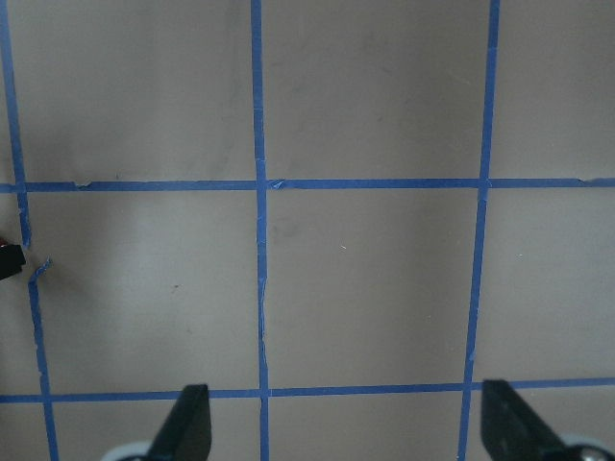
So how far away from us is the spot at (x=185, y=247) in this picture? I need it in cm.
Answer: 46.9
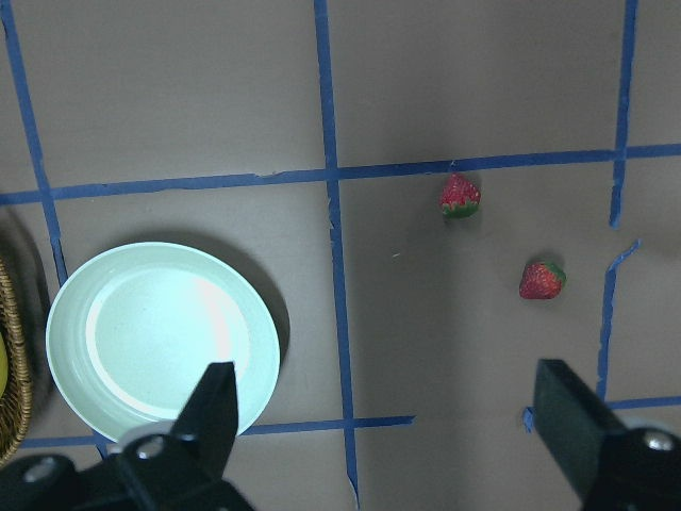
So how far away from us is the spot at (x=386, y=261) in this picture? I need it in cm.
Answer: 42.8
